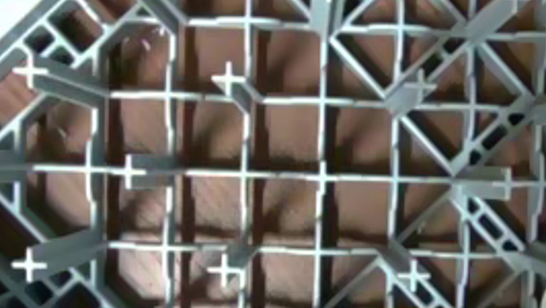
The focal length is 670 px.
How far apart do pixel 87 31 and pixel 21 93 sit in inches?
1.79

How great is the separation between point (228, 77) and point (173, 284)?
110 millimetres

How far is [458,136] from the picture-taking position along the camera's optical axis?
340 millimetres

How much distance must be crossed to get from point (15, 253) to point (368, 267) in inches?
7.16

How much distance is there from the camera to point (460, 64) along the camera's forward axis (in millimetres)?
338

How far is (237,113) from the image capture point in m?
0.35

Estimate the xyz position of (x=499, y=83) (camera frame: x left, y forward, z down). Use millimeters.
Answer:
(-118, 338, -37)

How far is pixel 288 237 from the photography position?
1.141 ft

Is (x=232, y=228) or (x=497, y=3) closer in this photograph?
(x=497, y=3)

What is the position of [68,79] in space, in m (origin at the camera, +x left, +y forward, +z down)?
(0.093, 0.326, -0.034)

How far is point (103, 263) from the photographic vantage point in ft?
1.16

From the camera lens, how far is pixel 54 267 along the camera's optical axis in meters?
0.31

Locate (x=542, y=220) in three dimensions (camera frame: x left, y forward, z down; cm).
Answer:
(-14.3, 33.8, 3.5)

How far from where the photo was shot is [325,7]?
324 mm

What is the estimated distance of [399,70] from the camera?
0.34 m

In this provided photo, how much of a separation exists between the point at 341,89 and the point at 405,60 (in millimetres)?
36

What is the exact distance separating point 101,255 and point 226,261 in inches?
2.80

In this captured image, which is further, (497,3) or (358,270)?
(358,270)

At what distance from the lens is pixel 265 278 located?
34.9 centimetres
